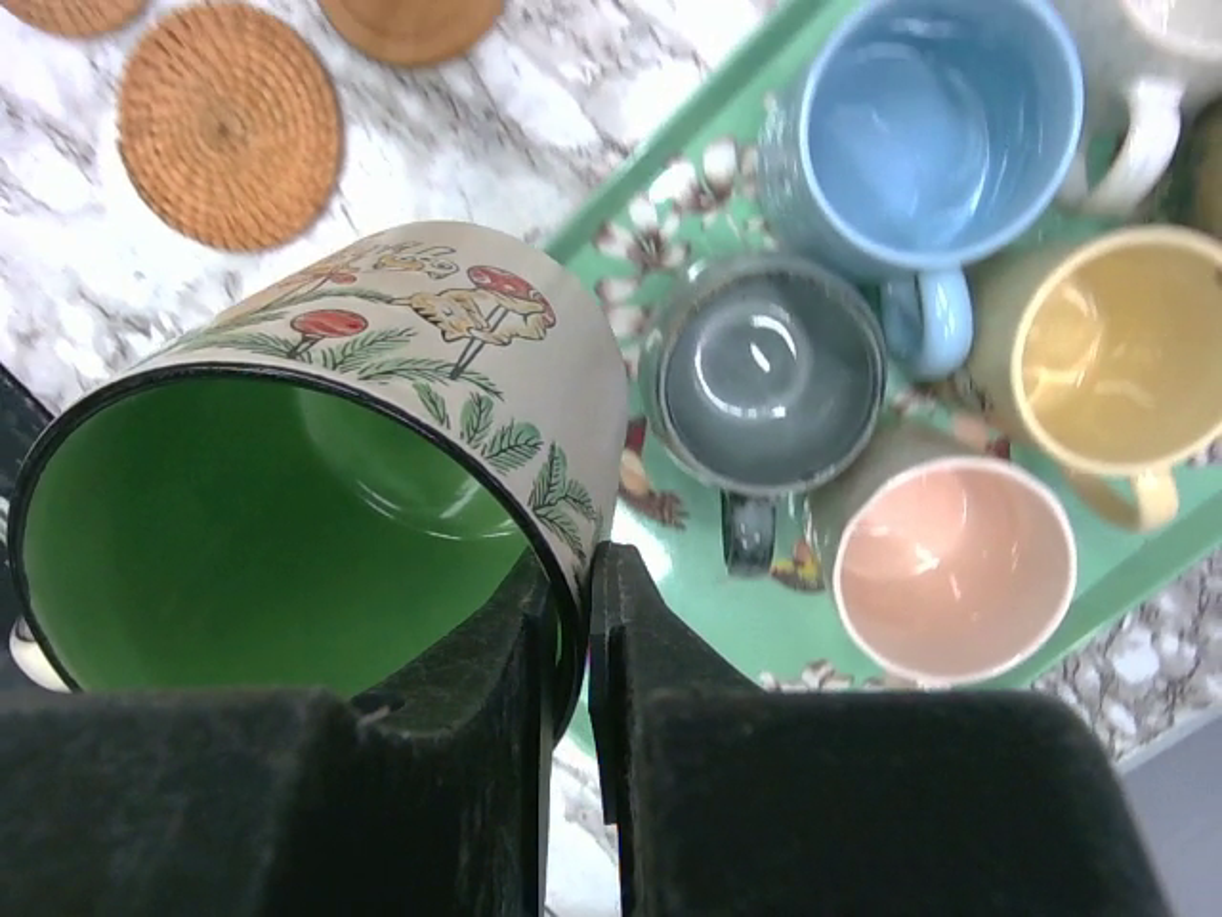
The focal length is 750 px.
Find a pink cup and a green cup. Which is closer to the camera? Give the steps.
Pink cup: at (948, 553), depth: about 35.1 cm
Green cup: at (294, 495), depth: about 19.4 cm
Compare the depths: 19.4 < 35.1
Answer: green cup
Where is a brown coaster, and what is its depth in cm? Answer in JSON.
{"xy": [231, 134], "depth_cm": 34.3}
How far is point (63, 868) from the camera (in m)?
0.030
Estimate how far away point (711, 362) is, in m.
0.341
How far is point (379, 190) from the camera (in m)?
0.349
